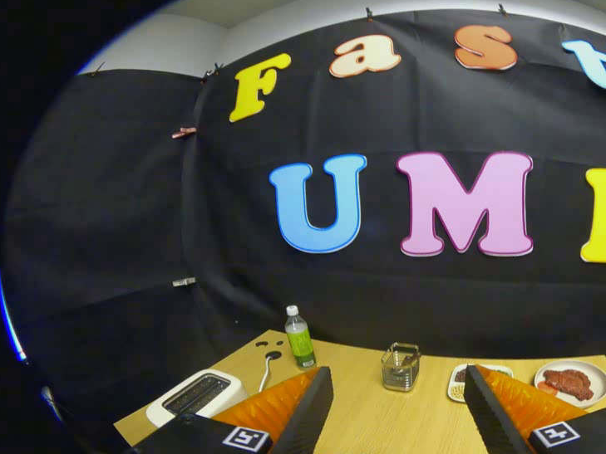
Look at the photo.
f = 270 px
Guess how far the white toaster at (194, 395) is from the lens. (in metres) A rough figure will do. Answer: Close to 0.38 m.
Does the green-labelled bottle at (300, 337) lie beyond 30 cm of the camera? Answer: Yep.
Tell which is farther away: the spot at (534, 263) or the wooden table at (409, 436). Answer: The spot at (534, 263) is more distant.
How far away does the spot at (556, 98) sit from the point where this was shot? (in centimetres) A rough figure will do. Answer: It's about 40 cm away.
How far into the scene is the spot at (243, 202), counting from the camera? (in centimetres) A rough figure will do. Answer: Around 102 cm.
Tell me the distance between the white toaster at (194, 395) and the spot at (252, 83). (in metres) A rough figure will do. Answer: Straight line: 1.17 m.
